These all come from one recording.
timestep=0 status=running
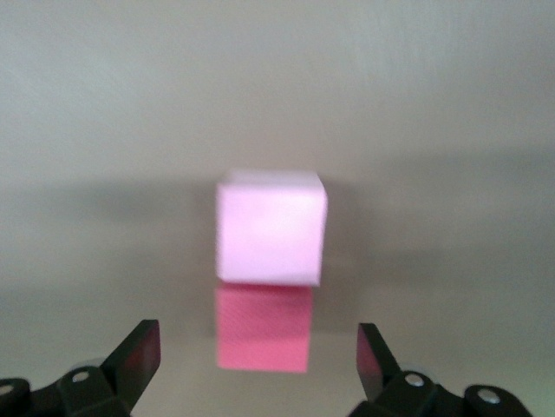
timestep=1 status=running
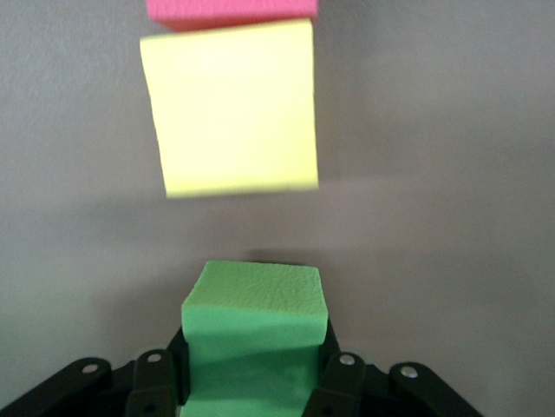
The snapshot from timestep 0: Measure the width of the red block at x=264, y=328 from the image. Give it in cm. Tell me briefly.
It measures about 6.1 cm.

